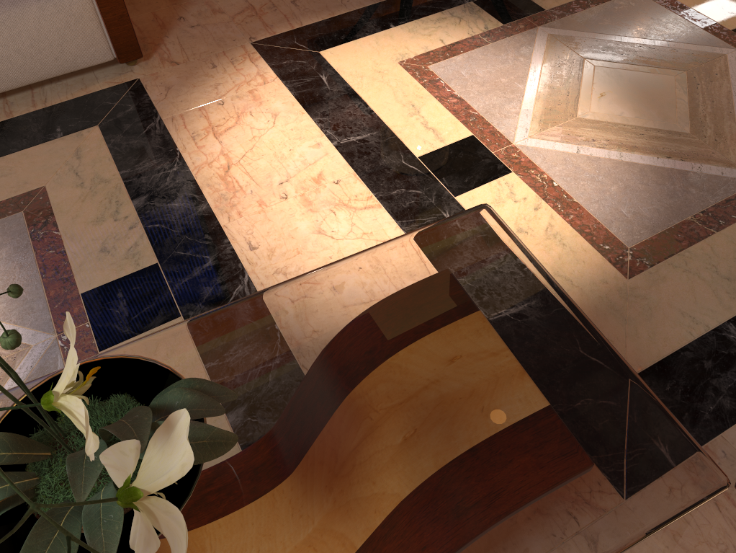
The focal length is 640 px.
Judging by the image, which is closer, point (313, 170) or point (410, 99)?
point (313, 170)

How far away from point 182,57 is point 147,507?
2.45 metres

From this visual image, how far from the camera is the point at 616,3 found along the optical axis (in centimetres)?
289

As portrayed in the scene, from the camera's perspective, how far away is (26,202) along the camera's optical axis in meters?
2.20

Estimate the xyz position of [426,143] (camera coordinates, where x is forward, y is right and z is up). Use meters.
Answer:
(2.32, 0.22, 0.49)

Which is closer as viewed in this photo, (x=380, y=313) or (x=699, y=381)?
(x=380, y=313)

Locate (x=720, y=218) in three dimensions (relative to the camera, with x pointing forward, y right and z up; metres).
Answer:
(2.05, 1.13, 0.19)

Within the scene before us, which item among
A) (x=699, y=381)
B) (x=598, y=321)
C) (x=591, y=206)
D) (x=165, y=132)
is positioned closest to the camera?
(x=699, y=381)

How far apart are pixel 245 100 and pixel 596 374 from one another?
185 cm

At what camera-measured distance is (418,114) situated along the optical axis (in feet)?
7.97

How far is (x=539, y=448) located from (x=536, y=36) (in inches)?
85.7

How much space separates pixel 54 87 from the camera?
8.60ft

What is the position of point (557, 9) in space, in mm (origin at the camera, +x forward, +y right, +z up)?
(2872, 868, 1219)

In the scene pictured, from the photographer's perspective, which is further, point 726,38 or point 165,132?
point 726,38

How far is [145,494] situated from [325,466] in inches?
18.1

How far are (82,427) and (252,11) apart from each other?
8.94ft

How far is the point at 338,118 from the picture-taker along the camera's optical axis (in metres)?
2.43

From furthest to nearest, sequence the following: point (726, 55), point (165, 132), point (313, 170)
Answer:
point (726, 55)
point (165, 132)
point (313, 170)

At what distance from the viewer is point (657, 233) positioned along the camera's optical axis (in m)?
2.02

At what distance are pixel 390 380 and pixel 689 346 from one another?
40.4 inches

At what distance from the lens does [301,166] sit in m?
2.27

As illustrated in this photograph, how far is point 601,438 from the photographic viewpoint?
109 cm

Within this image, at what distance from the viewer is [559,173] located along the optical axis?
2.20m
